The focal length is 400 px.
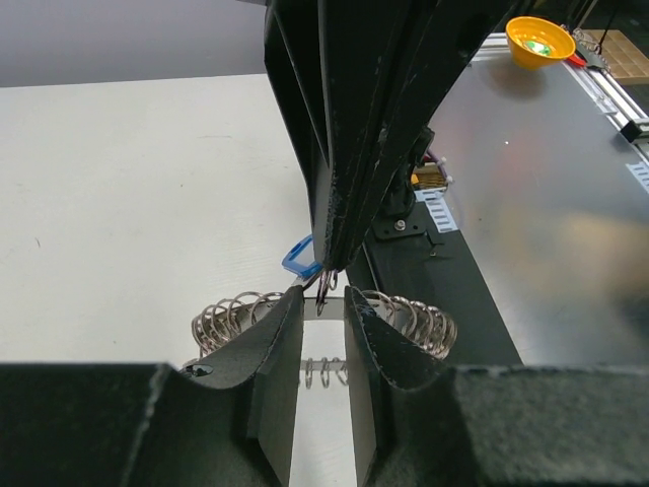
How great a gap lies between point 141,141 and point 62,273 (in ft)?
0.694

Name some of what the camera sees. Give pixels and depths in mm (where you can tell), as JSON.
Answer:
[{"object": "orange bowl", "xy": [539, 39], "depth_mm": 749}, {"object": "keyring", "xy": [421, 320]}, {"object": "blue key", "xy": [299, 259]}]

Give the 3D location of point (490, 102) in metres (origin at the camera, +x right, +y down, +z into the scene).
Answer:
(0.280, -0.252, 0.679)

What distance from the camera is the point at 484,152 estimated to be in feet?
2.009

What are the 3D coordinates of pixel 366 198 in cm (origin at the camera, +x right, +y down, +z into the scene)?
(1.2, -1.6, 12.3)

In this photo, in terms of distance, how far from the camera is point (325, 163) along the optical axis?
0.417 feet

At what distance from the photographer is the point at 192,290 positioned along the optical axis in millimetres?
443

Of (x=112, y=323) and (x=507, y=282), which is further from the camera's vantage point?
(x=507, y=282)

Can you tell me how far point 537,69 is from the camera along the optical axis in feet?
2.455

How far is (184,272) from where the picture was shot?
1.485 feet

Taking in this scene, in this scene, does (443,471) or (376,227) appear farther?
(376,227)

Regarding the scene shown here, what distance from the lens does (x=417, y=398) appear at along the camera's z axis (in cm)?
4.5

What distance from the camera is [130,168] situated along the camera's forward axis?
521 mm

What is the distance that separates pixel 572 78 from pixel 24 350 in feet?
3.096

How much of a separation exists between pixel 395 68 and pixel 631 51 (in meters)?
3.022

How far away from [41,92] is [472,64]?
0.714 meters

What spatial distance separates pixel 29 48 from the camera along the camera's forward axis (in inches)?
23.34

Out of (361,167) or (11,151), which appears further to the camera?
(11,151)
